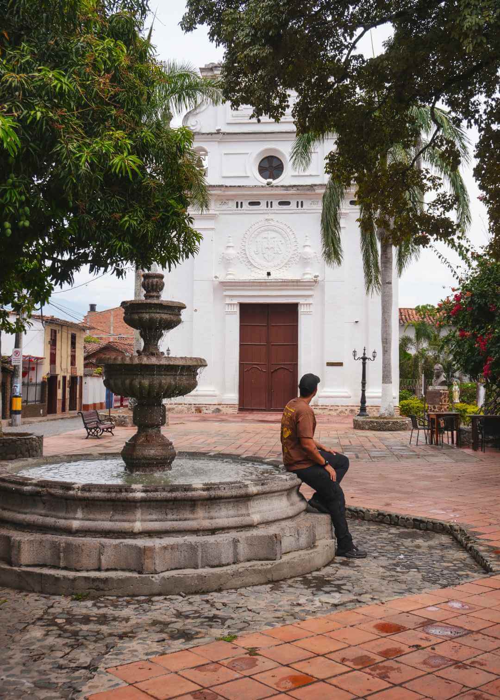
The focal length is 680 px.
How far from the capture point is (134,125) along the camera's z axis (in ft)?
29.2

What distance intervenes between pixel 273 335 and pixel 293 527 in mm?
21106

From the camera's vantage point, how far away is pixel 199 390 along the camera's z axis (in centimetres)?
2530

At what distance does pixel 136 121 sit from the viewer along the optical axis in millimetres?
8992

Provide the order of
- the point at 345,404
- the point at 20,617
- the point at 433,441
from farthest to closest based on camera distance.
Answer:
the point at 345,404 → the point at 433,441 → the point at 20,617

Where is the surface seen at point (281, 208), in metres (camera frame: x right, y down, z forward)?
(1.20, -5.37, 25.91)

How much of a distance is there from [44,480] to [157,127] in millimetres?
6104

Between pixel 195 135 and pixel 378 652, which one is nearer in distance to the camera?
pixel 378 652

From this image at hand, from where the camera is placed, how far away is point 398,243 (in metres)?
9.34

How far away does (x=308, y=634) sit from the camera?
3.78 meters

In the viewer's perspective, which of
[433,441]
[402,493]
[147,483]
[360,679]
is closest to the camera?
[360,679]

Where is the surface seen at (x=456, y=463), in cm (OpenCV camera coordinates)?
(361, 199, 1198)

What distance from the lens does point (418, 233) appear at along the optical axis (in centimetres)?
965

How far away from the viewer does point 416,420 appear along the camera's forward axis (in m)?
15.5

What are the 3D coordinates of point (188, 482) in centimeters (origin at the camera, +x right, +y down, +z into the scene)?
(-54, 116, 599)

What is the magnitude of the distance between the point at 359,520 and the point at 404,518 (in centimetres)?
57

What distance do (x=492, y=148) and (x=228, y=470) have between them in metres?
5.10

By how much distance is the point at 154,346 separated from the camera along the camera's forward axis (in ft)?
22.0

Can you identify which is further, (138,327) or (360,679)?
(138,327)

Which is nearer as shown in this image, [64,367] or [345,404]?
[345,404]

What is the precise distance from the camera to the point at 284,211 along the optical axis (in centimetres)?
2591

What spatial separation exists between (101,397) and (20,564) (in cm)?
3992

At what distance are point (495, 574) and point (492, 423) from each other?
32.2 ft
